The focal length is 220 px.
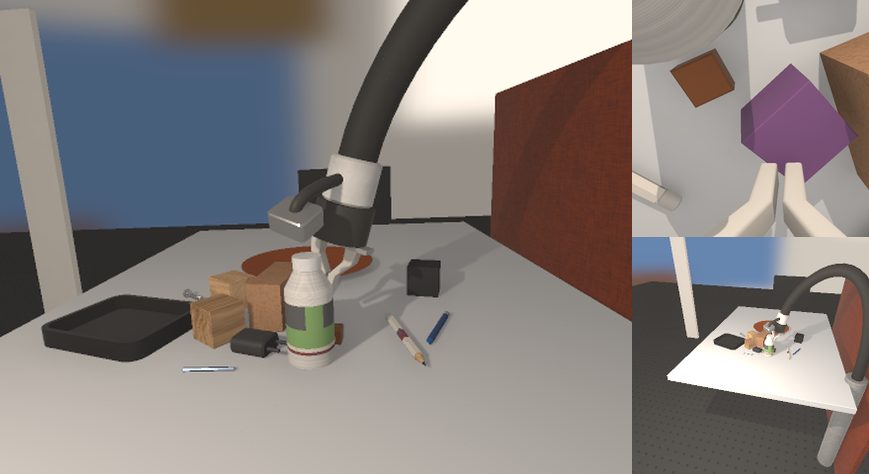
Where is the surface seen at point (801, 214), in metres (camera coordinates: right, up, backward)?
(0.019, -0.035, -0.080)

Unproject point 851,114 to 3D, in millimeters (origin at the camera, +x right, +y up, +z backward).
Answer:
(58, 2, -119)

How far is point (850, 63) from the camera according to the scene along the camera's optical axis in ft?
0.306

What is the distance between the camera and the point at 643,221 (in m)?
0.177

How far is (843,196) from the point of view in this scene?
18.2 cm

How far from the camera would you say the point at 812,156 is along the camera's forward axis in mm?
112

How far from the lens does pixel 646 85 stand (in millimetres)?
138

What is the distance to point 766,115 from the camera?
4.20 inches

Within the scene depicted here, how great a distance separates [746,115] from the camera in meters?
0.129

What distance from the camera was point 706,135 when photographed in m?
0.153

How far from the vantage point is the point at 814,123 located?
0.104 meters
